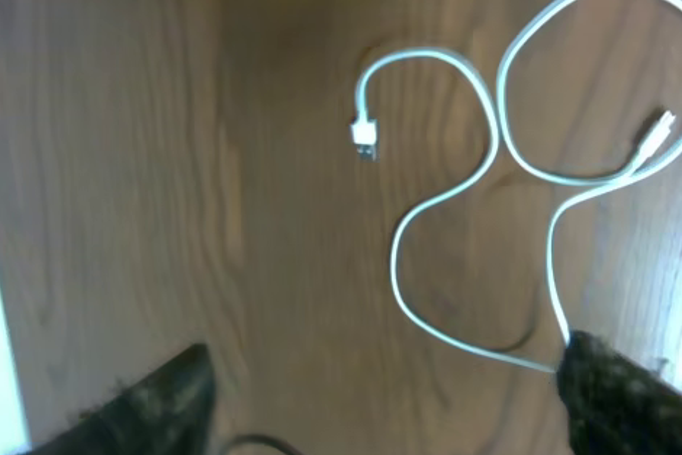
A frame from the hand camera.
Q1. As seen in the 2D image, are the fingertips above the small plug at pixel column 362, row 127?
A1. no

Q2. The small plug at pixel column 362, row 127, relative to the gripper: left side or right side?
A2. left

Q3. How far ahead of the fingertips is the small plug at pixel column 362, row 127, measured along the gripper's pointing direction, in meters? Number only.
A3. 0.241

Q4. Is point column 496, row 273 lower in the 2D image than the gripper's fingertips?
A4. no

